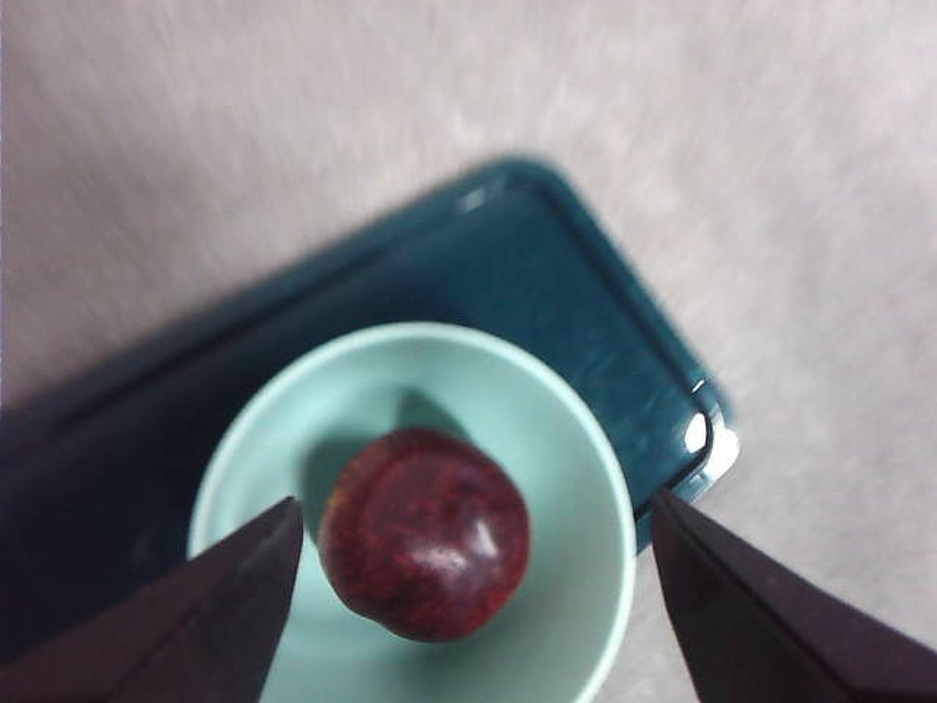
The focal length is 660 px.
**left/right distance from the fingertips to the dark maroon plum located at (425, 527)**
Left: 1.6 cm

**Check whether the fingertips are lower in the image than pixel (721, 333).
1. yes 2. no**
1. yes

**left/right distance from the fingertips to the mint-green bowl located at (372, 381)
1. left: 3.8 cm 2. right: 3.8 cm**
1. left: 3.8 cm

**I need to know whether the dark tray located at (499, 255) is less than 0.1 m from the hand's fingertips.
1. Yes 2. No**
2. No

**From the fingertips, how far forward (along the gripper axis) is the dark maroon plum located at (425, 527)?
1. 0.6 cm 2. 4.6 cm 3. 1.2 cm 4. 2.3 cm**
2. 4.6 cm

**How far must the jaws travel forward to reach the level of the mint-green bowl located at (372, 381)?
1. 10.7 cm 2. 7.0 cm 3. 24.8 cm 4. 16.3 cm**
1. 10.7 cm

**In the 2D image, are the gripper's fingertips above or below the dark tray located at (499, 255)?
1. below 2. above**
1. below

